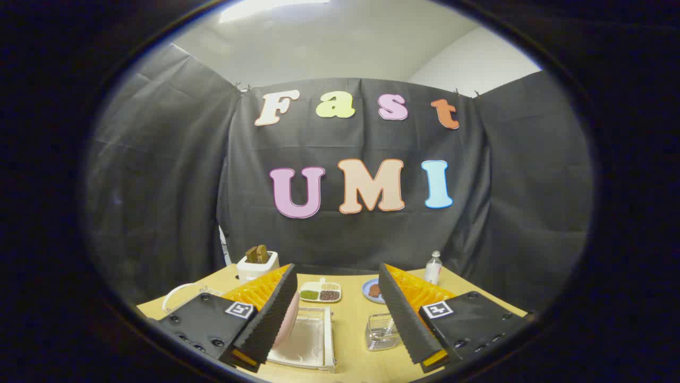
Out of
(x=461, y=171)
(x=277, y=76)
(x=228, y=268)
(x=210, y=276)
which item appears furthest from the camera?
(x=277, y=76)

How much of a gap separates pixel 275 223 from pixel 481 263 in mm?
1342

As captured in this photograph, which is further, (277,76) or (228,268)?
(277,76)

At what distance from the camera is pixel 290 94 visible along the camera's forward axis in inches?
37.83

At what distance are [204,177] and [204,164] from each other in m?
0.094

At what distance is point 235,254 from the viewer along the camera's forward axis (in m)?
0.910

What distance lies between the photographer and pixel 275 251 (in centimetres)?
93.7

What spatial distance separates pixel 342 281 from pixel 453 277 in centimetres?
52.5

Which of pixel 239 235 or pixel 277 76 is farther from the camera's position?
pixel 277 76

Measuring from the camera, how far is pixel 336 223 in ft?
3.104

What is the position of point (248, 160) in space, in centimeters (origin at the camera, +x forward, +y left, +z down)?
(92.9, 57.6, -26.7)

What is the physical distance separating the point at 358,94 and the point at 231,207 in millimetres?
1171

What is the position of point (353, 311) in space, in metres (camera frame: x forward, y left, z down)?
(0.466, -0.036, 0.435)

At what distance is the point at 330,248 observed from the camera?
94.0 cm

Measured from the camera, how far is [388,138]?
3.144 ft

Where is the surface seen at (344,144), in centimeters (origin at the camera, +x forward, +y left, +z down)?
(96.2, -1.0, -35.9)

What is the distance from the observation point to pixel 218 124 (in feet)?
2.742

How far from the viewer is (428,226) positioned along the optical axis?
908 mm

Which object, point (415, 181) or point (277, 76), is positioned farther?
point (277, 76)

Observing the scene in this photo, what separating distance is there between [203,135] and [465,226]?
5.745 ft

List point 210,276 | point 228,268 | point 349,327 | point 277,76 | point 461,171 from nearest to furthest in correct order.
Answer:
point 349,327 → point 210,276 → point 228,268 → point 461,171 → point 277,76

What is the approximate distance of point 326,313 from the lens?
1.194 ft

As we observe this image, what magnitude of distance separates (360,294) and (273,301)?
0.629m
